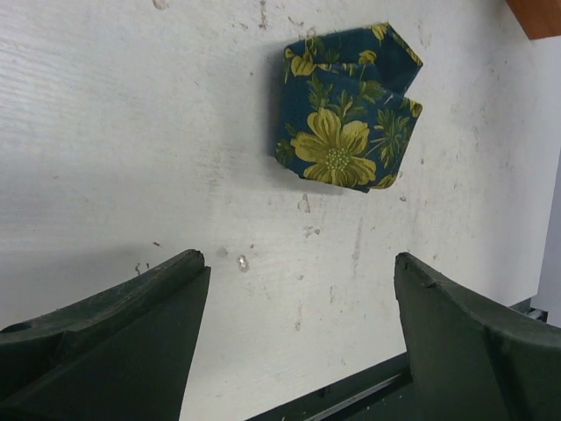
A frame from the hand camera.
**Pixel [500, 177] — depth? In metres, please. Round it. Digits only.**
0.48

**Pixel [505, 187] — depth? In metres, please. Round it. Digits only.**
0.50

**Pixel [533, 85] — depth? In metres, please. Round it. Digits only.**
0.52

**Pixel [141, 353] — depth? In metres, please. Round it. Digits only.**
0.10

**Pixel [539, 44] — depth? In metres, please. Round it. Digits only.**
0.51

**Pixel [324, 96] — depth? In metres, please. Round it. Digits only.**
0.19

